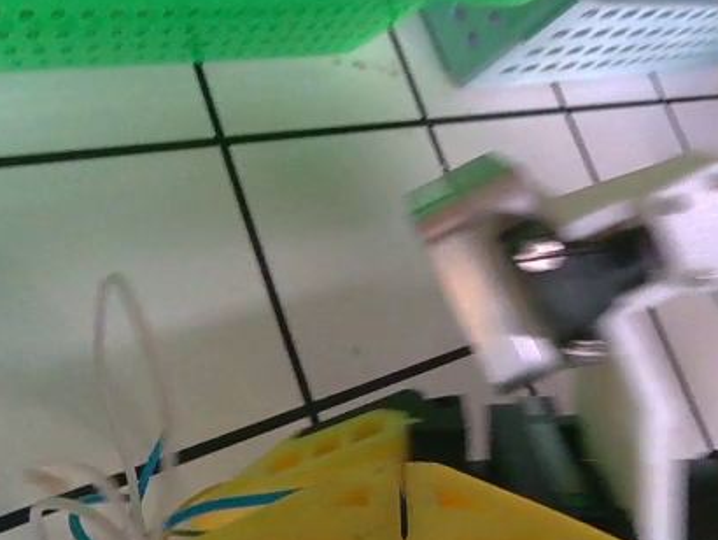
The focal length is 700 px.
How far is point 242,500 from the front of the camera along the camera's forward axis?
0.176 metres

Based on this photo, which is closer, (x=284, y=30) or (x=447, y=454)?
(x=447, y=454)

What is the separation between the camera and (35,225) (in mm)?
209

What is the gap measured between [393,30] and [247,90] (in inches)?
3.43

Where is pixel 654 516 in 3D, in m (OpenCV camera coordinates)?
(0.054, 0.045, 0.125)

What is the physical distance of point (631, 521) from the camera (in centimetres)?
12.9

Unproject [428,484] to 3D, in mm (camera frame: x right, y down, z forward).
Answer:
(8, 26, 84)

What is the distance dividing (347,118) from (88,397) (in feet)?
0.484

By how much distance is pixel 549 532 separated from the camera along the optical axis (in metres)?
0.072

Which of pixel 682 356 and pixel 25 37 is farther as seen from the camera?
pixel 682 356

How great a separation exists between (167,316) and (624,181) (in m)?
0.150

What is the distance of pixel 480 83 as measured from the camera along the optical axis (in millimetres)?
320

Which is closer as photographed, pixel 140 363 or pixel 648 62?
pixel 140 363

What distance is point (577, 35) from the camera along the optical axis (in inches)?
11.56

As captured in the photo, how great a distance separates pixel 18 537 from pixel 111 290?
0.071m

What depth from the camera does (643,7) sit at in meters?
0.285

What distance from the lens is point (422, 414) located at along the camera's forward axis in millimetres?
184

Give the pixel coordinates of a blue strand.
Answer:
(226, 507)
